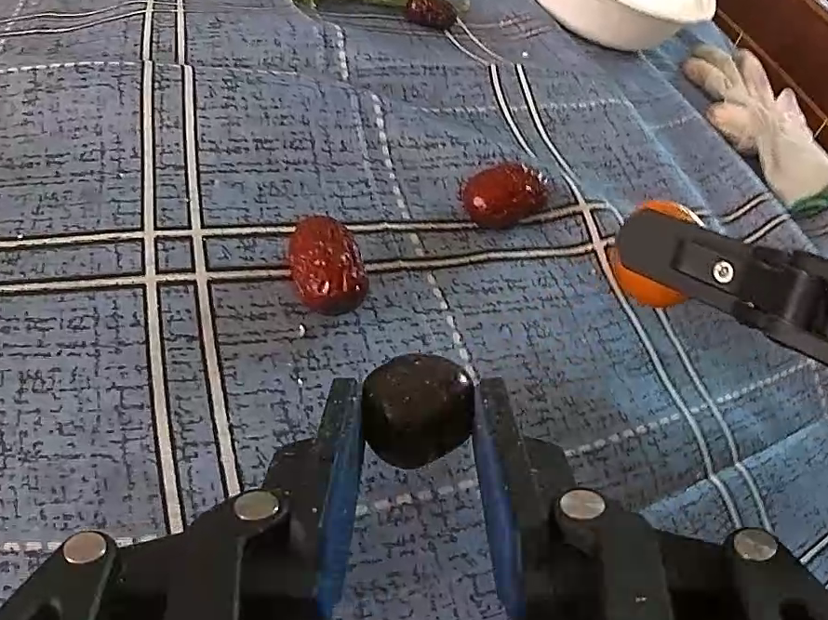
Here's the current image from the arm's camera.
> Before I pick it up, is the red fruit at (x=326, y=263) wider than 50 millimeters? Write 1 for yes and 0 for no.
0
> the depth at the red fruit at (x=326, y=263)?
15.1 centimeters.
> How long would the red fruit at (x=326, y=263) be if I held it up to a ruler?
2.9 centimeters.
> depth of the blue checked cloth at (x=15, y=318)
12.5 centimeters.
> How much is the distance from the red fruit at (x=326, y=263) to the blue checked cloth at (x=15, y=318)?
8.9 centimeters.
